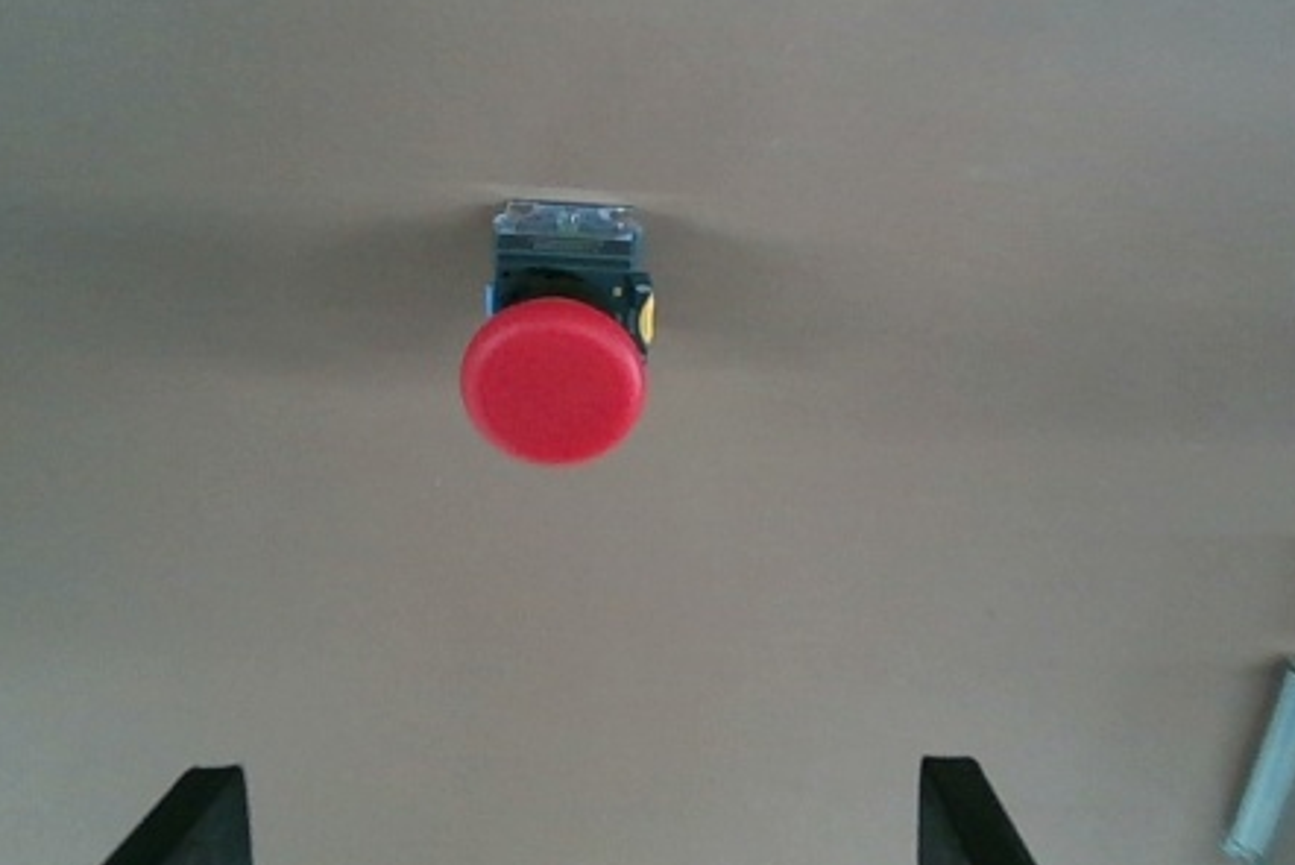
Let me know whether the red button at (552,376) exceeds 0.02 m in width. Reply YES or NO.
YES

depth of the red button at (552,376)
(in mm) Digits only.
243

